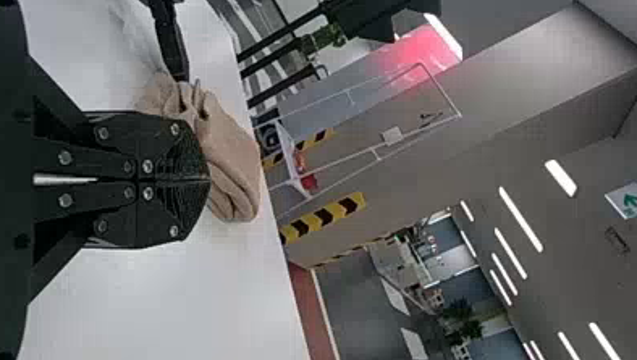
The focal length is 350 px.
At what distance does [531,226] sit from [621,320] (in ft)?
6.06

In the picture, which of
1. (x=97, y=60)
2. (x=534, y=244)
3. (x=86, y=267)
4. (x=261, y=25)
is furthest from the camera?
(x=261, y=25)

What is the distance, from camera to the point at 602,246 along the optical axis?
366.5 cm

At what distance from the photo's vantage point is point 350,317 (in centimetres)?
372.3

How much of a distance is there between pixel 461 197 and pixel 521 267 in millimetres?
5899

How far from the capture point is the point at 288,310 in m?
0.56

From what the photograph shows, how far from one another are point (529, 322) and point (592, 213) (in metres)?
7.50

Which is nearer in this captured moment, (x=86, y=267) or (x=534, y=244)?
(x=86, y=267)

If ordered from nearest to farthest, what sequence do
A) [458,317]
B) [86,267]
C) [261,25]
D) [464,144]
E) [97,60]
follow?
[86,267]
[97,60]
[464,144]
[261,25]
[458,317]

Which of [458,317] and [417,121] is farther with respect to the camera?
[458,317]

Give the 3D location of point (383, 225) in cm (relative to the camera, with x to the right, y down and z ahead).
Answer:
(52.7, 36.3, 281.3)

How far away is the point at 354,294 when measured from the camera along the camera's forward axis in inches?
172.43

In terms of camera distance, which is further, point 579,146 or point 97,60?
point 579,146

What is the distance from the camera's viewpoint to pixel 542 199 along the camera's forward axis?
4.70 metres

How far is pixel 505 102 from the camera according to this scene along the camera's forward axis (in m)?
2.24

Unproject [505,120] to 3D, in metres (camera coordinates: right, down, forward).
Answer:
(1.190, -0.381, 2.194)

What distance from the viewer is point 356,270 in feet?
16.64

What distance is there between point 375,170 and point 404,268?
644.6 cm

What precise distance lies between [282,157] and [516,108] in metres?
1.69

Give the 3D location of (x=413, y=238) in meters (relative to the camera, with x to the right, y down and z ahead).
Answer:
(2.929, 1.799, 10.797)

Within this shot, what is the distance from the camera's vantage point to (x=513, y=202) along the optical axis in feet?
19.49

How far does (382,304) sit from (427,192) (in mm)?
3748

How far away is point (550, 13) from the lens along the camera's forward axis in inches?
112.03
